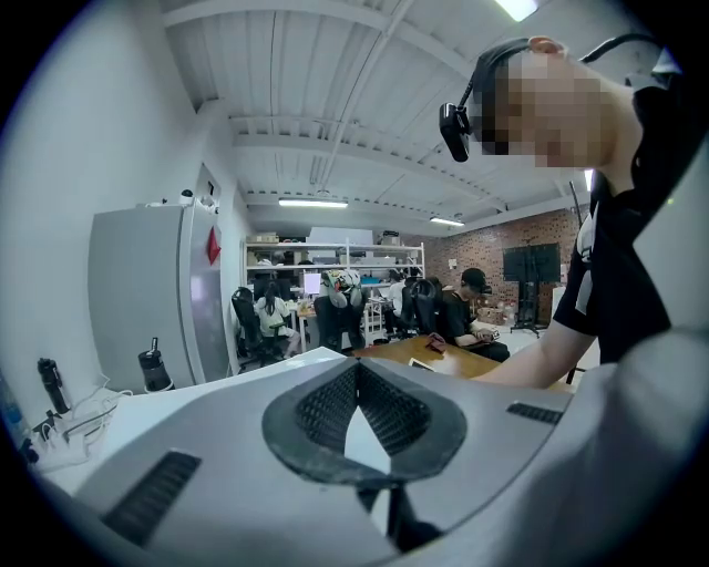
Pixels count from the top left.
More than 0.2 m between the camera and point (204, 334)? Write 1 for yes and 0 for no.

1

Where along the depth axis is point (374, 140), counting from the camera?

Approximately 1.79 m.

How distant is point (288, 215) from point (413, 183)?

Approximately 2.65 m.

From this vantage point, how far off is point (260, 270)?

Approximately 3.26 m.

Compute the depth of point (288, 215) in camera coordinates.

Approximately 3.39 m.

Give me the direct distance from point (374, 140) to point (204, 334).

Approximately 2.52 m.

